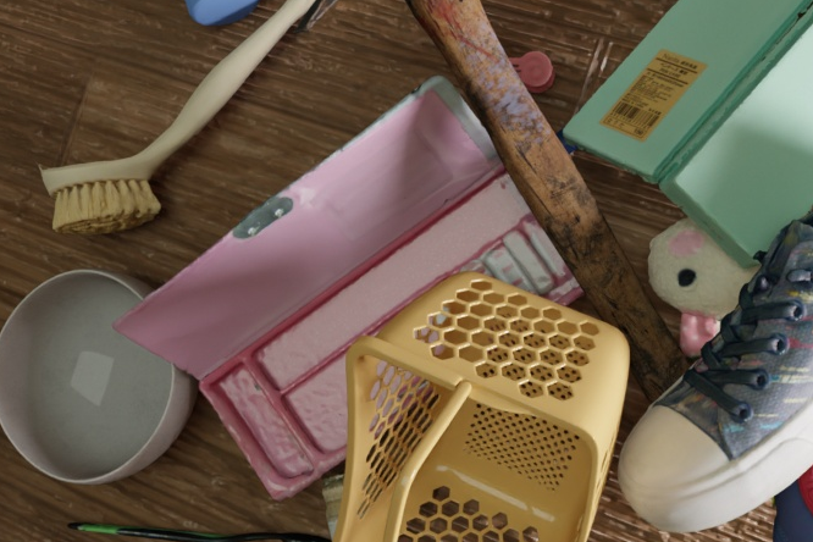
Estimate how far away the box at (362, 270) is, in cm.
64.7
